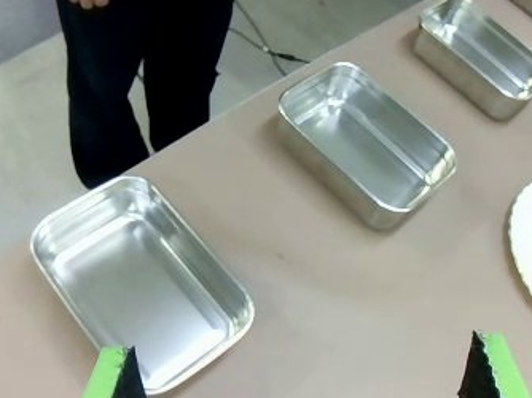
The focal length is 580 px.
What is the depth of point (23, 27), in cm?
191.7
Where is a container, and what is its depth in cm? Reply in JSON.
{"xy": [499, 51], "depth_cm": 76.6}
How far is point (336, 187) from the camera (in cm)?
59.0
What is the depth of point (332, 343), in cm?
52.3
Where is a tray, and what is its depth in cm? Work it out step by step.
Position in the image: (123, 261)
Edges: (85, 328), (193, 234)
Apparent size = √((193 - 85)² + (328 - 234)²) = 143 px
Real size ≈ 12.6 cm
Distance from the camera = focal length × real size / apparent size = 580 × 12.6 / 143 = 51.1 cm
